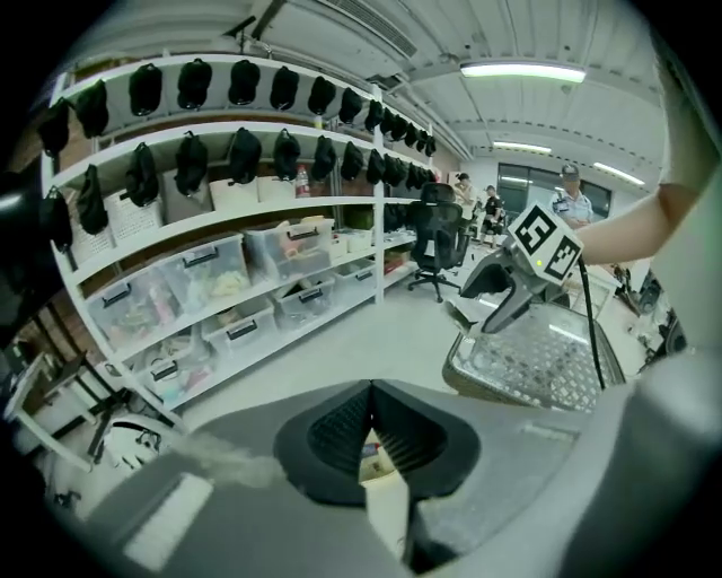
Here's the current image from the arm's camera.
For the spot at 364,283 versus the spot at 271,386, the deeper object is the spot at 364,283.
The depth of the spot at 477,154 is 3.17m.
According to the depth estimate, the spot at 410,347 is 1.25m from the camera.
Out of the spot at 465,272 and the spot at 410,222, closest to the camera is the spot at 410,222.
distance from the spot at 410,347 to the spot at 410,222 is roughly 1.22m
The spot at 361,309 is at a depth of 1.68m.
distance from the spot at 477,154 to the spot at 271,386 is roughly 5.98m
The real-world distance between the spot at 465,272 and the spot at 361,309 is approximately 1.80m.
